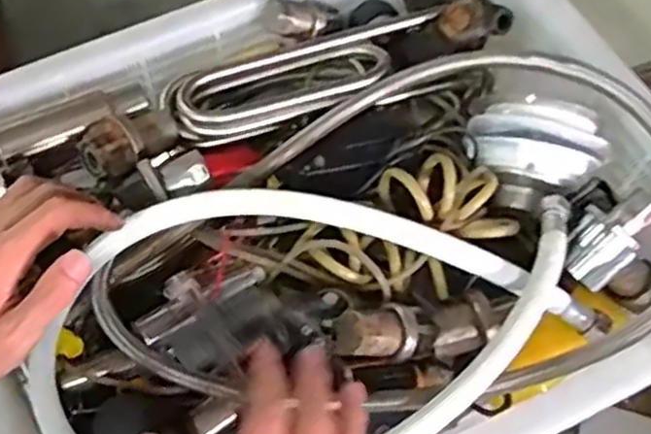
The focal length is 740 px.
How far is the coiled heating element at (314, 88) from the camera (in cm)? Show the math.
Endpoints: (168, 100), (435, 19)
Real size ≈ 23.0 cm
Size in the image = √((435 - 168)² + (100 - 19)²) = 279 px
Depth = focal length × real size / size in the image = 740 × 23.0 / 279 = 61.0 cm
